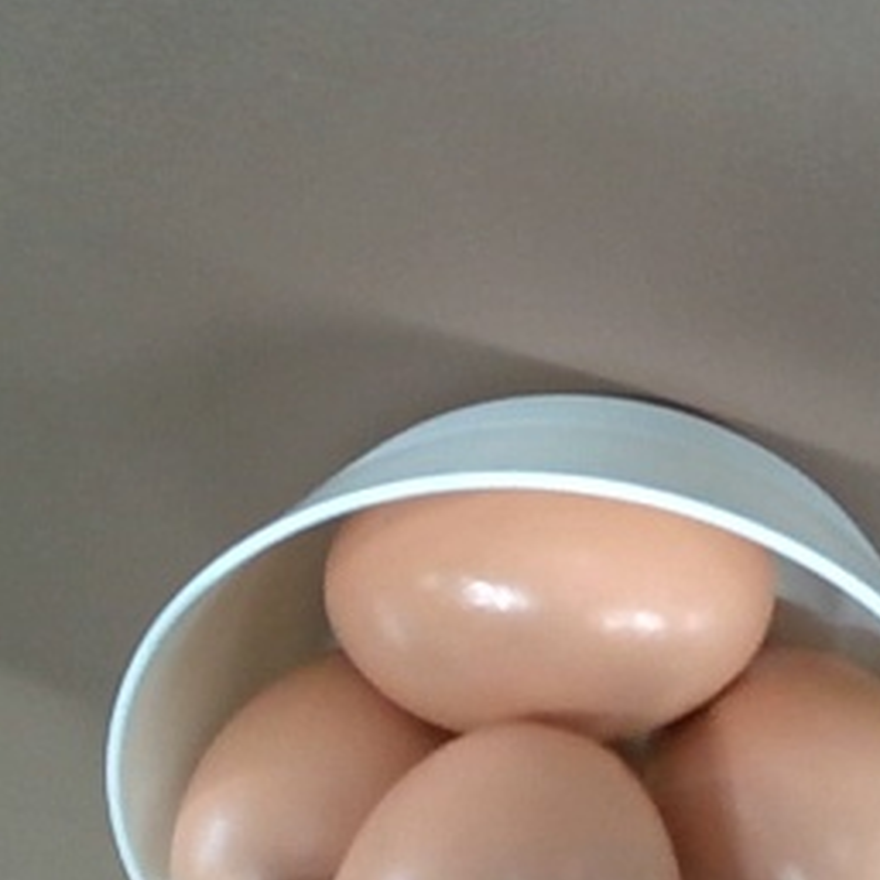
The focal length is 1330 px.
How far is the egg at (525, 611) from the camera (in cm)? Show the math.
Actual size ≈ 5.7 cm
Edge pixels: (328, 598), (765, 627)
Size in the image = √((765 − 328)² + (627 − 598)²) = 438 px
Distance from the camera = focal length × actual size / size in the image = 1330 × 5.7 / 438 = 17.3 cm
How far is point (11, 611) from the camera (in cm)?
22.5
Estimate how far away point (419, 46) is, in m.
0.169
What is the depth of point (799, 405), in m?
0.187
